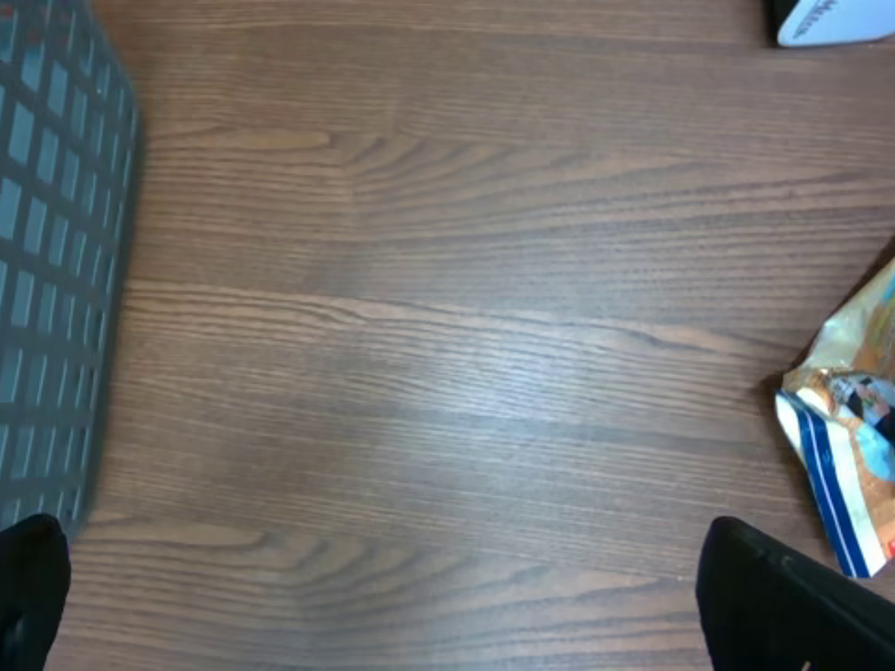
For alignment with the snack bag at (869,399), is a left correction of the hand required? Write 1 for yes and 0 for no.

0

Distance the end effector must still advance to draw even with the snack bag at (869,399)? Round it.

0.24 meters.

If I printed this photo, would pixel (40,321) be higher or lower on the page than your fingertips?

Higher.

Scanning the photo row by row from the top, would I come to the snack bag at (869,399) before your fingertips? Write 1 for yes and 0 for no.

1.

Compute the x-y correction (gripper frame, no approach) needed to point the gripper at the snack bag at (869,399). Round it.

0.30 meters right and 0.12 meters down.

